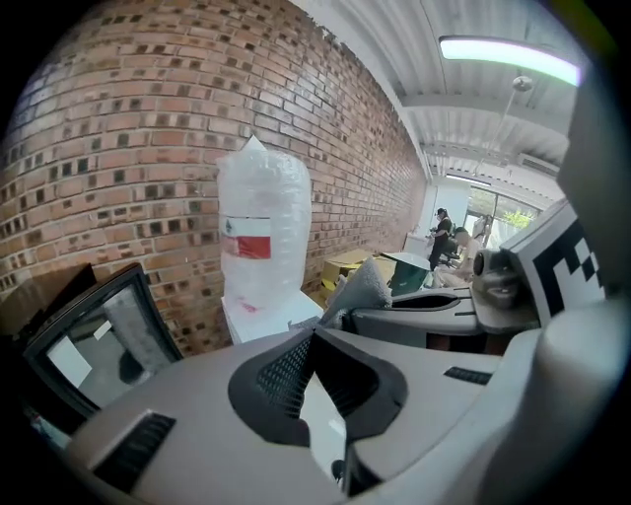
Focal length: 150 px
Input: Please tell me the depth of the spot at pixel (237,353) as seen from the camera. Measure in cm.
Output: roughly 6.2 cm
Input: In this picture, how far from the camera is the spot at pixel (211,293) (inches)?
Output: roughly 20.9 in
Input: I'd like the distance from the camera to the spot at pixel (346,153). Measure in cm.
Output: roughly 87.3 cm
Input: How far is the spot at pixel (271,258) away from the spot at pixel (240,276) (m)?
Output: roughly 0.093 m
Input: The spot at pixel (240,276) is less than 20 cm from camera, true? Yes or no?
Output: no
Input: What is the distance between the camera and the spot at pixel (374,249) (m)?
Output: roughly 1.544 m
